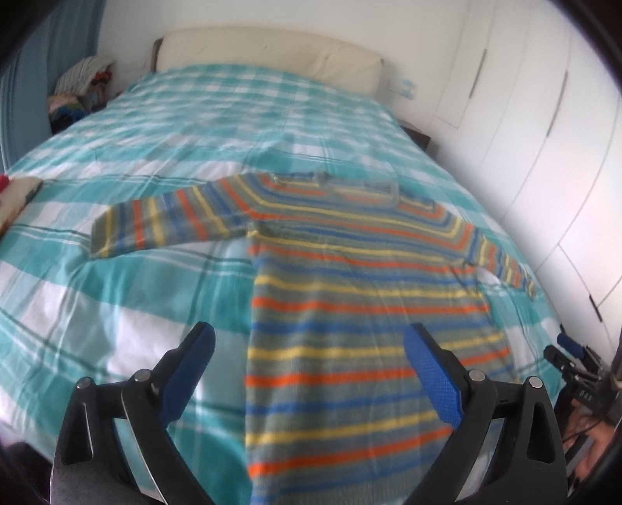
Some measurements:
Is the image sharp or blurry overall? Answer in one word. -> Blurry
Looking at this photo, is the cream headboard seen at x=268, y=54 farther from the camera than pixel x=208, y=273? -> Yes
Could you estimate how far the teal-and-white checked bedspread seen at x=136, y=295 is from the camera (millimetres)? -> 206 mm
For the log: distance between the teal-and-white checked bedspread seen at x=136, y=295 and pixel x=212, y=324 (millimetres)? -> 94 mm
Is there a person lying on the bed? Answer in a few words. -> No, nobody is lying there.
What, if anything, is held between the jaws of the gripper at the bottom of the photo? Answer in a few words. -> Nothing, the jaws are open.
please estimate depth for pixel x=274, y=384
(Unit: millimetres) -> 181 mm
